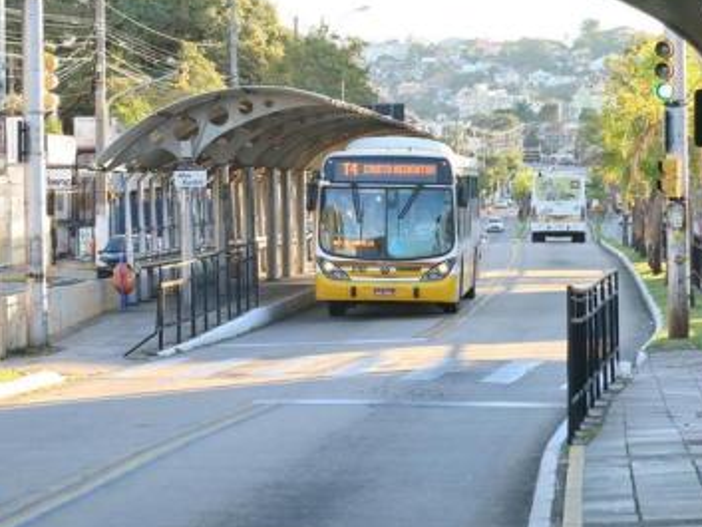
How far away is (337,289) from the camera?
38591 millimetres

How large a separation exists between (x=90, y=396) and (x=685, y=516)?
507 inches

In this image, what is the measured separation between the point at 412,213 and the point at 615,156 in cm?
3366

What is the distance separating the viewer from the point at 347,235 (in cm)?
3842

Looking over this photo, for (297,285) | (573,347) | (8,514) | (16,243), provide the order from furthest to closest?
(16,243) → (297,285) → (573,347) → (8,514)

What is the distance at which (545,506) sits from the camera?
13761 millimetres

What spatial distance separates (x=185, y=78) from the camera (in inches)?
3028

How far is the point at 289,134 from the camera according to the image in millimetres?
45976

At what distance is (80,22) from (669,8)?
64.3 m

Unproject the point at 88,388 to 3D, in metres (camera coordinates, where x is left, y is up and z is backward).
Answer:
(3.43, -1.64, -25.86)

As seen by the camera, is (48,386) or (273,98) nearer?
(48,386)

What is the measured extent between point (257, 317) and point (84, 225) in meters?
30.3

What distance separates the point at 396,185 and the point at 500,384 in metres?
14.1

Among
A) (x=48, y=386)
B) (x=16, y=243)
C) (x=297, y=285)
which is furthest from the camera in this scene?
(x=16, y=243)

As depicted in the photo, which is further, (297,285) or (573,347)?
(297,285)

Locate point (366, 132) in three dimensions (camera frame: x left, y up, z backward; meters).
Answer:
(-0.41, 3.35, -50.30)

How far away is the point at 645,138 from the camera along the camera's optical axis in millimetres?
58526

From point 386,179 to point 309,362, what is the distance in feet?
33.5

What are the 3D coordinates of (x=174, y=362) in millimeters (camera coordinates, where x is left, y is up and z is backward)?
(2678, -1505, -29930)

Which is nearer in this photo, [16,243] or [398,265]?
[398,265]

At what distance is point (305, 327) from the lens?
124 ft

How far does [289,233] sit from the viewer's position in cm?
5385

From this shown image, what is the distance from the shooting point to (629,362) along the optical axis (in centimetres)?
2738
